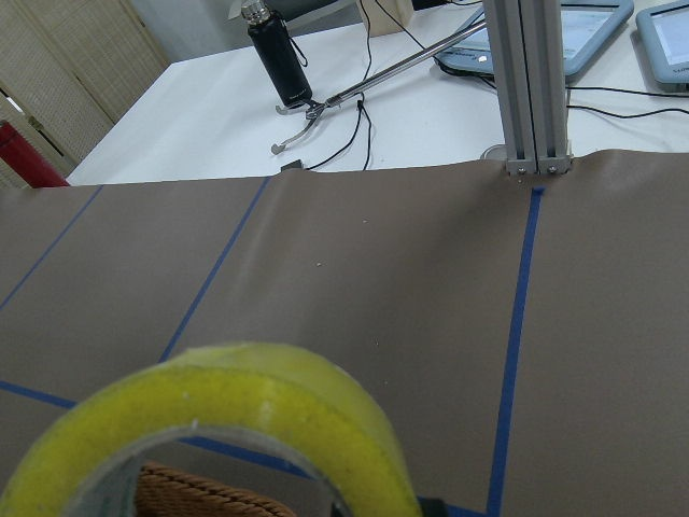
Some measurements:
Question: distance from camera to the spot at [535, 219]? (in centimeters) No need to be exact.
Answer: The depth is 53 centimeters.

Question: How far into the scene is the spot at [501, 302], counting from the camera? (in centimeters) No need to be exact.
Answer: 48 centimeters from the camera.

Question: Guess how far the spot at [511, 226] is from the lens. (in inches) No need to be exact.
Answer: 21 inches, roughly.

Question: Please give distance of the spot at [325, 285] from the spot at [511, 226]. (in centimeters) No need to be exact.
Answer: I get 22 centimeters.

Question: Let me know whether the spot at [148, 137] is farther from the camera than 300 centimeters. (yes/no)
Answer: no

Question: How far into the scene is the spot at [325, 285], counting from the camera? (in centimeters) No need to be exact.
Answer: The camera is 58 centimeters from the spot at [325, 285].

